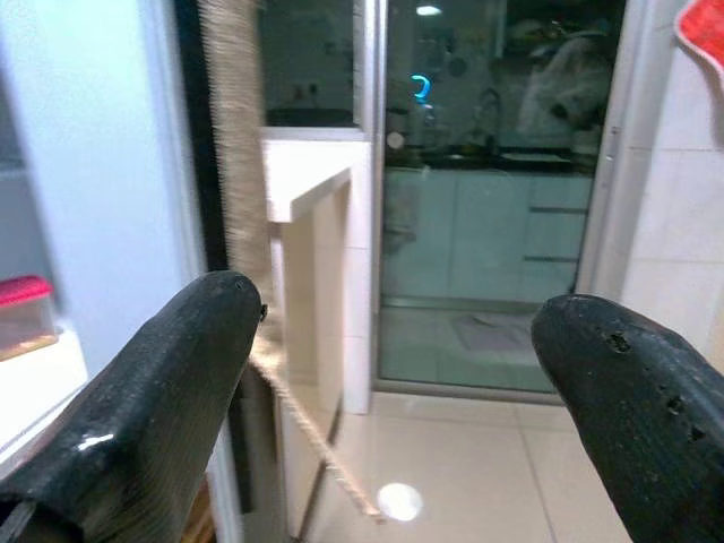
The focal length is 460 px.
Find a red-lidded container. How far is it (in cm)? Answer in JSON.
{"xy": [24, 312], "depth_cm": 45.6}
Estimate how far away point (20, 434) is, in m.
0.348
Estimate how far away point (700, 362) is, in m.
0.066
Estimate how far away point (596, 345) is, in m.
0.078
